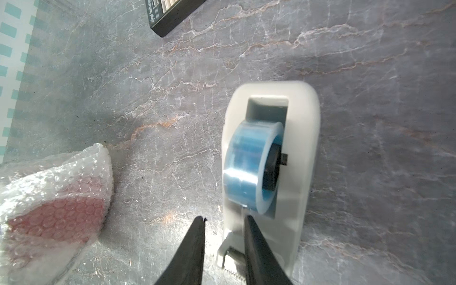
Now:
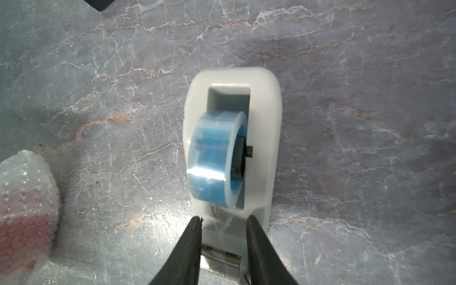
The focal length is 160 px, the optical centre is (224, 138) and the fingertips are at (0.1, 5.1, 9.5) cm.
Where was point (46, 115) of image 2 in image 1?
[112, 118]
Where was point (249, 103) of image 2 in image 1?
[286, 114]
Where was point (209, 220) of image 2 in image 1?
[237, 225]
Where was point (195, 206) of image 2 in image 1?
[226, 209]
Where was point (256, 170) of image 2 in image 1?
[290, 178]
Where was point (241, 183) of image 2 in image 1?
[273, 192]
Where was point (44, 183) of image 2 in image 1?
[105, 172]
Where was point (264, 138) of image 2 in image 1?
[299, 147]
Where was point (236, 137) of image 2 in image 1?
[271, 144]
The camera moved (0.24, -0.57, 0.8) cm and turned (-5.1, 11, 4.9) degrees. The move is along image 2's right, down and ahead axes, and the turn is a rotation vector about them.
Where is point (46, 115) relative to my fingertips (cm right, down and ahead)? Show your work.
Same point in image 1: (112, 118)
Lens distortion: small
Without the rotation = (112, 118) rotated by (5.1, -11, -4.9) degrees = (54, 111)
Disparity in x = 54 - 46 = 8 px, too small to triangulate
Depth by eye ≈ 19.8 cm
Right of the camera ≈ -22.1 cm
Down from the camera ≈ -2.6 cm
Offset = (right, down, depth) - fingertips = (-22.1, -2.6, 19.8) - (0.1, 5.1, 9.5) = (-22.2, -7.7, 10.3) cm
Between the fingers? no
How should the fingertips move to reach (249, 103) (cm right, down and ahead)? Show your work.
Same point in image 1: (286, 114)
Lens distortion: small
Without the rotation = (286, 114) rotated by (5.1, -11, -4.9) degrees = (251, 97)
Disparity in y = 97 - 103 = -6 px, too small to triangulate
Depth by eye ≈ 8.3 cm
Right of the camera = (x - centre x) * depth / focal length = (249 - 224) * 8.3 / 160 = 1.3 cm
Down from the camera = (y - centre y) * depth / focal length = (103 - 138) * 8.3 / 160 = -1.8 cm
Offset = (right, down, depth) - fingertips = (1.3, -1.8, 8.3) - (0.1, 5.1, 9.5) = (1.2, -6.9, -1.2) cm
Between the fingers? no
